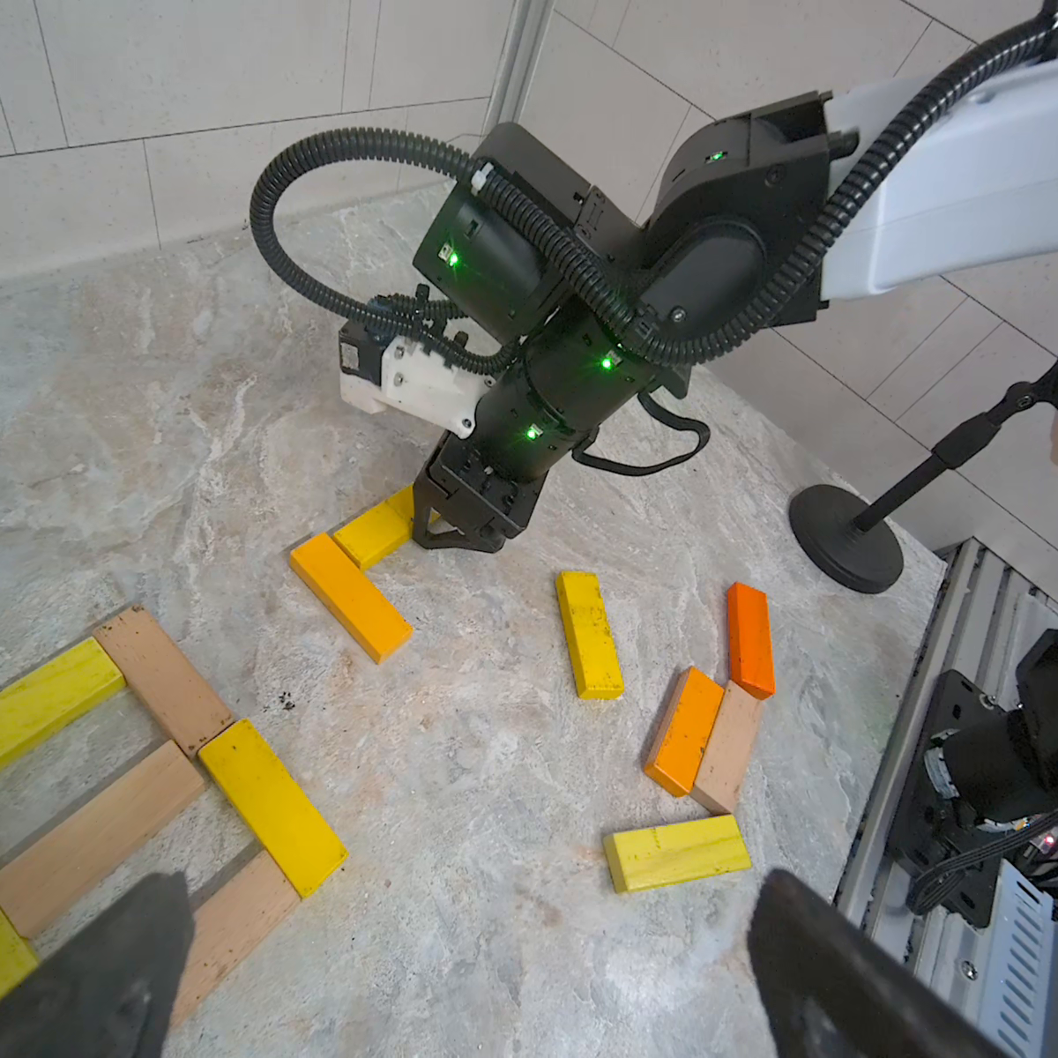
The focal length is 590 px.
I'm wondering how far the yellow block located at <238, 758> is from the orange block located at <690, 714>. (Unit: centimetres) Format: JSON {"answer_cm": 28.9}
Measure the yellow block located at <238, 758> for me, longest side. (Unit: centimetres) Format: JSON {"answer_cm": 8.8}
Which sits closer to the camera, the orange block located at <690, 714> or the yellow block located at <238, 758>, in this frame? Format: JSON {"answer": "yellow block"}
